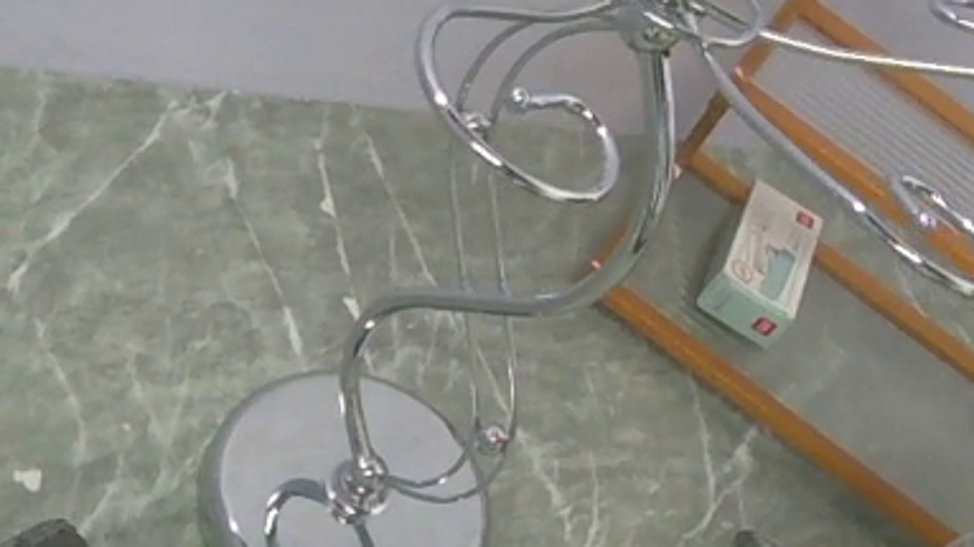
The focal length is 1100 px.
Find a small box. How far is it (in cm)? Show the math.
Location: (759, 270)
Endpoints: (727, 245), (802, 288)
Apparent size = √((802 − 727)² + (288 − 245)²) = 86 px
Physical size ≈ 5.5 cm
Depth = focal length × physical size / apparent size = 1100 × 5.5 / 86 = 70.3 cm
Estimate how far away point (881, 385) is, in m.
0.743
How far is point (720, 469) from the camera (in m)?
0.657
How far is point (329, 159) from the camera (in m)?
0.682
